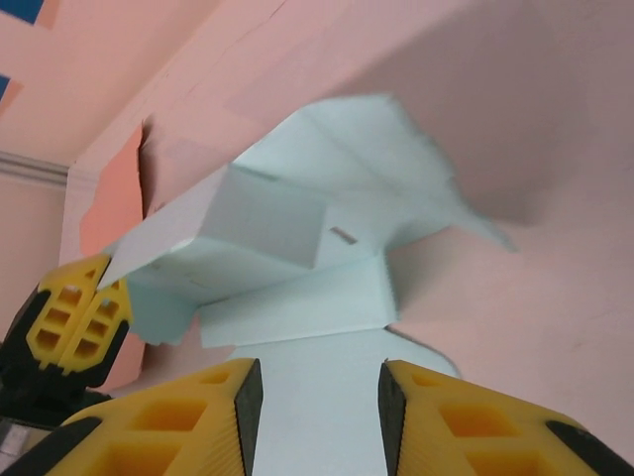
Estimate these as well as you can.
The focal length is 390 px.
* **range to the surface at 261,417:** 276 millimetres.
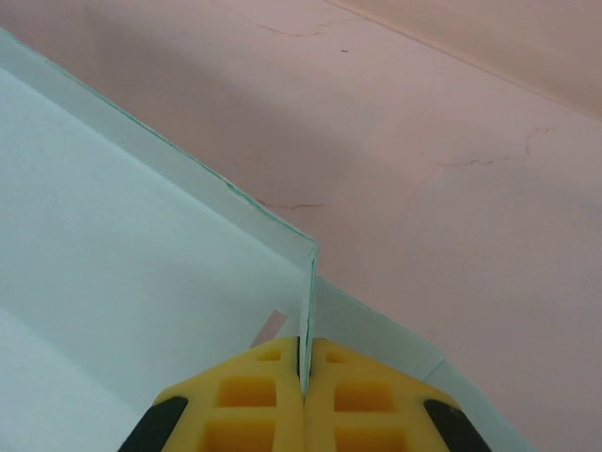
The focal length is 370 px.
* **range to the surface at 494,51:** 368 millimetres.
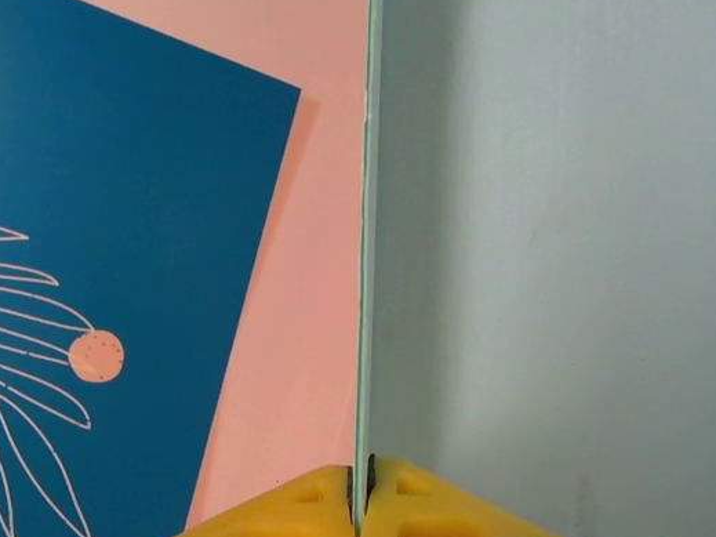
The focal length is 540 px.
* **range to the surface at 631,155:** 148 millimetres.
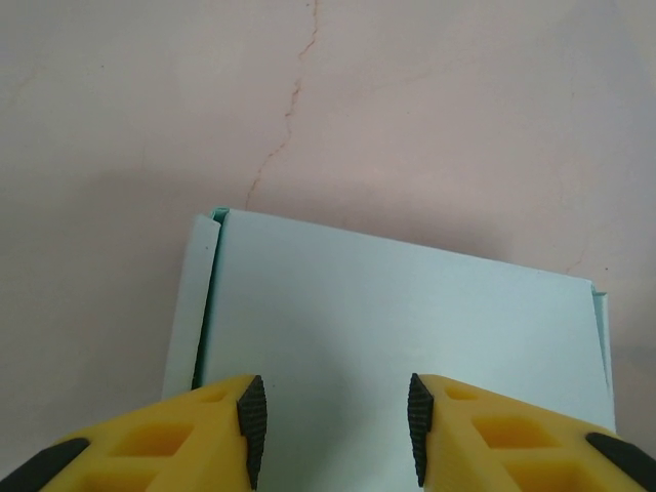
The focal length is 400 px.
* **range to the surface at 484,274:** 131 millimetres.
